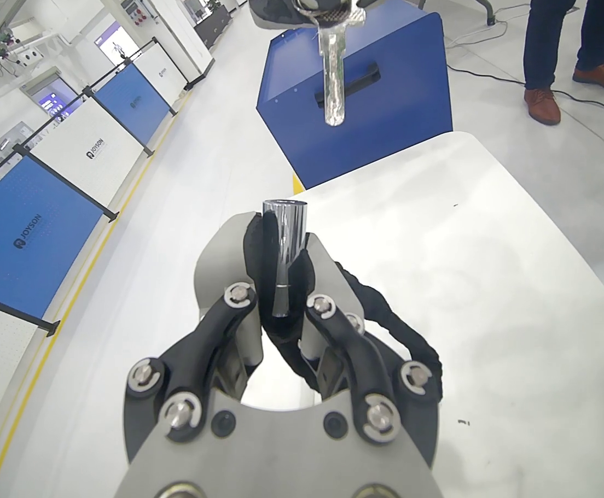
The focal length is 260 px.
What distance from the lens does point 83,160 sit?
2895 millimetres

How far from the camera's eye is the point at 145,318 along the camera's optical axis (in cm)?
165.8

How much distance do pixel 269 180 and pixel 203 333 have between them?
1939 millimetres

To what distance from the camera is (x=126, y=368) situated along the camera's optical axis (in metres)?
1.467

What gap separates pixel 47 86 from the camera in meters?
3.931

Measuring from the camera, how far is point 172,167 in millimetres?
3115

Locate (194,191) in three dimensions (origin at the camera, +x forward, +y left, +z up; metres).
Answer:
(2.420, 1.029, 0.555)

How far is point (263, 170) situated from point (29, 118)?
485.2 centimetres

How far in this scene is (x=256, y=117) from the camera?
275.5cm

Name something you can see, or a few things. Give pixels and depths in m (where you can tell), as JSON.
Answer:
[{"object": "blue cabinet", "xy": [363, 111], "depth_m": 0.599}, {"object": "lock", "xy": [285, 241], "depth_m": 0.103}, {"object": "silver key", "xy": [332, 86]}]

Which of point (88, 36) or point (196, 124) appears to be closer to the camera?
point (196, 124)

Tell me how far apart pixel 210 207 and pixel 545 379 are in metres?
2.129

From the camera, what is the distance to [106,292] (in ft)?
6.873

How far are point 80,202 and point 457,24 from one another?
4.140 metres

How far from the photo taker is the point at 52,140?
8.448 ft

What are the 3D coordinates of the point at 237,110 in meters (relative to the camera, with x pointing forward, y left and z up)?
(3.167, 0.813, 1.745)

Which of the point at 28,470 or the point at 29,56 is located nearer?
the point at 28,470

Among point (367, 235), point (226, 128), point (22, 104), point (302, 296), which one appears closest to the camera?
point (302, 296)
